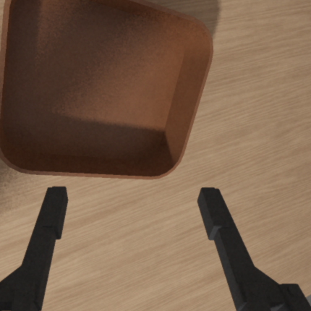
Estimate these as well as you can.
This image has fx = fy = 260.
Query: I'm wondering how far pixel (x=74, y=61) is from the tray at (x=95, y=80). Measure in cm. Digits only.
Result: 2.8
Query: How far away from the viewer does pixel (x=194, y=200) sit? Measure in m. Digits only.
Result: 0.385
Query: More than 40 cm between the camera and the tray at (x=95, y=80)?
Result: No
